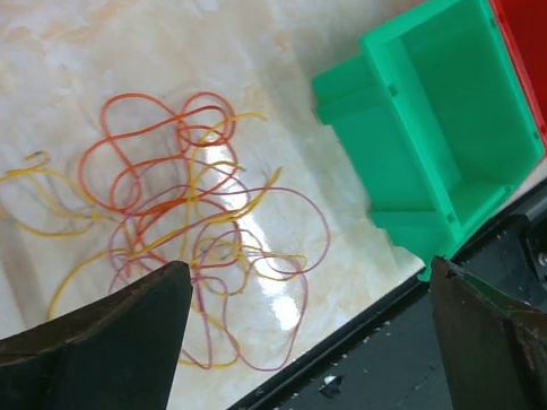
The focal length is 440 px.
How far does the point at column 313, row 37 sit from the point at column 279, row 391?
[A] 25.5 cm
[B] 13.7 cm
A
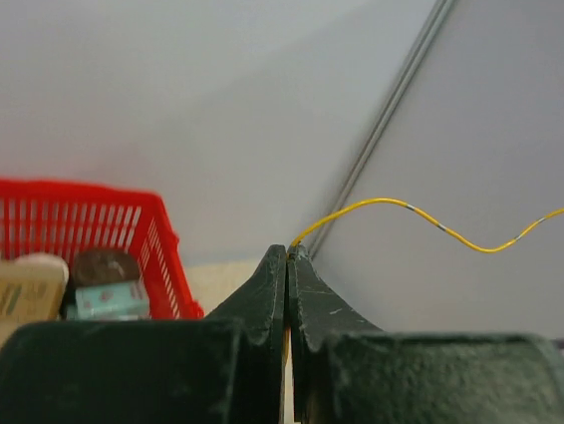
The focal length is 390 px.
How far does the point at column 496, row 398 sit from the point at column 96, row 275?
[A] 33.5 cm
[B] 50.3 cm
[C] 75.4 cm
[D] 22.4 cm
C
